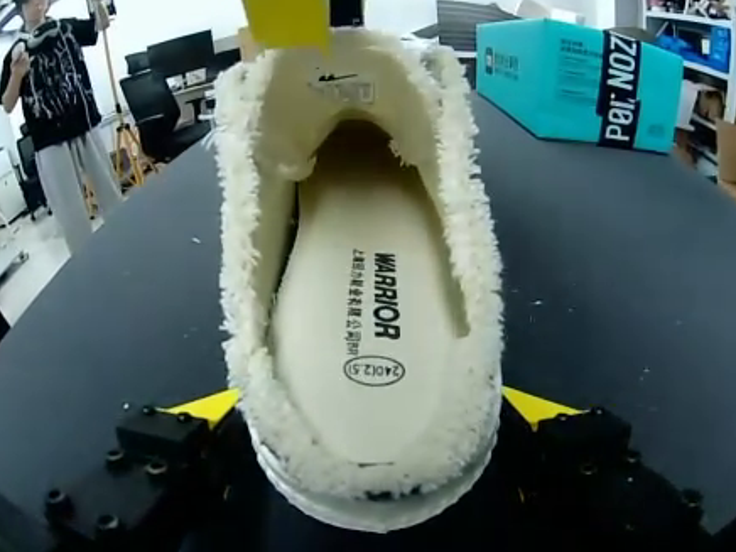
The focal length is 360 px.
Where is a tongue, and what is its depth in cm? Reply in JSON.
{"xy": [338, 98], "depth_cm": 12.5}
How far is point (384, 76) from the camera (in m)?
0.107
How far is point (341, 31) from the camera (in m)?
0.092
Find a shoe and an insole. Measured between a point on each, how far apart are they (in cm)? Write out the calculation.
Shoe: at (363, 487), depth ≈ 5.7 cm
Insole: at (372, 308), depth ≈ 10.6 cm
Offset across the image ≈ 2.8 cm
Depth offset = 10.6 - 5.7 = 4.9 cm
Total distance = √(offset across the image² + depth offset²) = √(2.8² + 4.9²) = 5.6 cm
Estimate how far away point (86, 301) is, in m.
0.171
